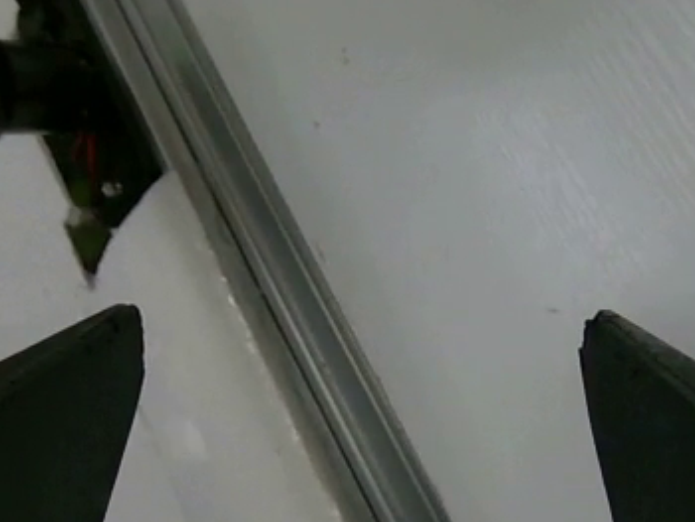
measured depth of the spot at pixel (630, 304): 0.304 meters
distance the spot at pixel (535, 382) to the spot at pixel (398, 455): 0.102 meters
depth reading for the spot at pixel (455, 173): 0.354 meters
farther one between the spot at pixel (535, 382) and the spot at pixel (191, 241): the spot at pixel (191, 241)
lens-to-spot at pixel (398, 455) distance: 0.409 meters
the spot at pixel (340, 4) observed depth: 0.389 meters
